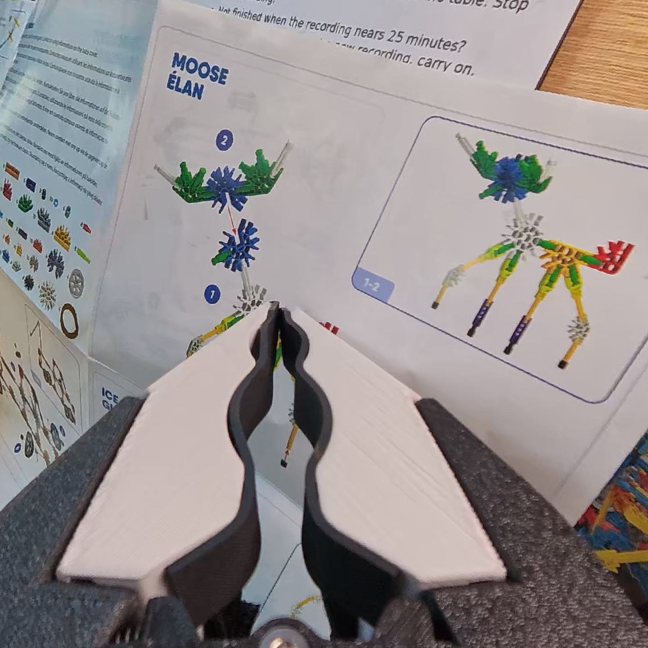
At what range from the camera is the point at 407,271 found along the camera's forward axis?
0.136 metres

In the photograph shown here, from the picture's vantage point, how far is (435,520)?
0.071 meters

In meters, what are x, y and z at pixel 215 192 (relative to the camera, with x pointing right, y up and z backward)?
(-0.041, 0.047, -0.171)

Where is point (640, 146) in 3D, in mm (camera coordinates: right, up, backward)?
(71, 39, -116)

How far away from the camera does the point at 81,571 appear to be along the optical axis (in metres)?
0.059

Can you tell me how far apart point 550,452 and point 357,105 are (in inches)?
4.45

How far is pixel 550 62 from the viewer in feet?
0.435

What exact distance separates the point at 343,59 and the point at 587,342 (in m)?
0.111

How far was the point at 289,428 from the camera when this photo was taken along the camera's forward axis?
154 millimetres

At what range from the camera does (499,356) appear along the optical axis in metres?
0.123

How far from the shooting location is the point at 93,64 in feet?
0.707

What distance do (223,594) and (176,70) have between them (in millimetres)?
188

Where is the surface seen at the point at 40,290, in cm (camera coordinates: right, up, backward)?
(-15.1, 1.6, -23.4)

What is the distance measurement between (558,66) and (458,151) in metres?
0.032

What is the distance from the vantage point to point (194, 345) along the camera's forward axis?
174 mm

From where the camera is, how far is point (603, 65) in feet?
0.424
